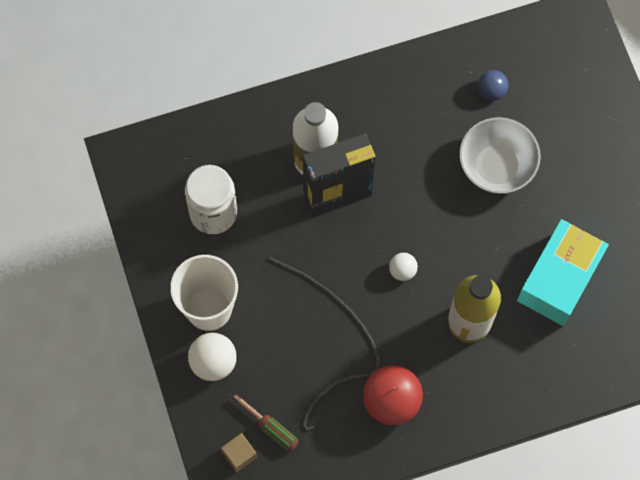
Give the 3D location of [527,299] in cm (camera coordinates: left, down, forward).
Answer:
(-29.3, 8.4, 241.0)

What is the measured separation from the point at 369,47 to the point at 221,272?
1.015m

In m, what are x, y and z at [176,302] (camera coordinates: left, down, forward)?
(0.195, 0.085, 2.324)

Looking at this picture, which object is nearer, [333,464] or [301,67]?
[333,464]

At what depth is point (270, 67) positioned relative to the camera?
10.694 ft

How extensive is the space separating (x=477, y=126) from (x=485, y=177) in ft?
0.251

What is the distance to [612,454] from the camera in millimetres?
3035

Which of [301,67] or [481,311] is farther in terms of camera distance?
[301,67]

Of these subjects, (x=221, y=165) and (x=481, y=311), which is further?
(x=221, y=165)

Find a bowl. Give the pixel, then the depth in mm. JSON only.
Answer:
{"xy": [500, 155], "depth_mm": 2506}

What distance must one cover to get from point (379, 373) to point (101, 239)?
0.961m

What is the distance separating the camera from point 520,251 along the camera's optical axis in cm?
246.5

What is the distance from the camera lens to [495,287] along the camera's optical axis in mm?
2305

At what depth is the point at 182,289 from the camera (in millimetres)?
2385

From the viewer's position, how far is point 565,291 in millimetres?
2382

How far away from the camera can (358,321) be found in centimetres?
242.7

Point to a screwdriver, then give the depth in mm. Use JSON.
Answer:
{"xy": [271, 427], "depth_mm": 2364}

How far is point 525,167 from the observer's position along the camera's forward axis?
8.169ft

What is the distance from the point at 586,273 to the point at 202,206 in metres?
0.544
